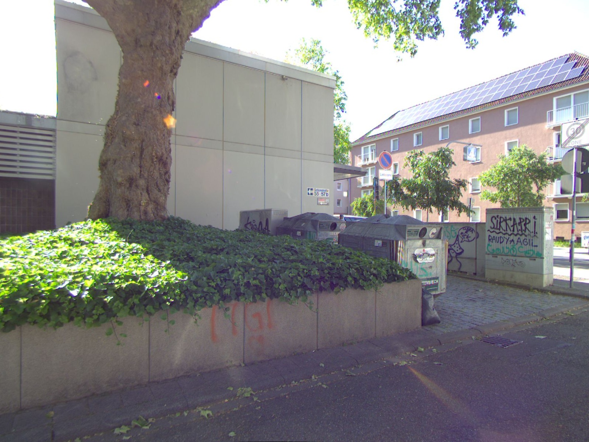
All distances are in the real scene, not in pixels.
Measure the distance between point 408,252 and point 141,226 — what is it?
15.0ft

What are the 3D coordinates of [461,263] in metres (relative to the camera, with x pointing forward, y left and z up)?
(10.80, -4.87, -1.18)

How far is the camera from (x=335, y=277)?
4677 millimetres

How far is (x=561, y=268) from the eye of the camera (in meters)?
11.8

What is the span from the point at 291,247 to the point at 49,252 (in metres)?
3.12

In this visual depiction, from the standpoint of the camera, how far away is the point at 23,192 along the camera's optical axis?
10209 mm

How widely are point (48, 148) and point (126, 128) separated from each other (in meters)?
5.06

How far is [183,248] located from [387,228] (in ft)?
11.2

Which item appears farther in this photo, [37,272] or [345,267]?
[345,267]

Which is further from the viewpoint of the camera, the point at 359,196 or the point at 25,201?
the point at 359,196

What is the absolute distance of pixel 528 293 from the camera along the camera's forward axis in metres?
8.41

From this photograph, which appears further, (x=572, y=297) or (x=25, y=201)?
(x=25, y=201)

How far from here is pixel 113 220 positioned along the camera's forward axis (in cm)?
614

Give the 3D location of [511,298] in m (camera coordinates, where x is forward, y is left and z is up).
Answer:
(7.63, -4.45, -1.52)

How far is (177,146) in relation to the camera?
11.8 m

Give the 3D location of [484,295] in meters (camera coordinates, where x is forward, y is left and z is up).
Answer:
(7.81, -3.99, -1.52)

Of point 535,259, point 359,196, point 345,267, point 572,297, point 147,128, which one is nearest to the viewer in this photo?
point 345,267

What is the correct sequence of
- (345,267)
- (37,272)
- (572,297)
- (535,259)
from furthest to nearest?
(535,259) > (572,297) > (345,267) > (37,272)

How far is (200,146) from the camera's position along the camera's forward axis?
12.2 meters

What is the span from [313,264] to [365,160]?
4444cm

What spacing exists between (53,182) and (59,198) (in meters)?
0.43

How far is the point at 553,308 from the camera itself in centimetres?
703

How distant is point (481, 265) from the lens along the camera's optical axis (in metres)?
10.3
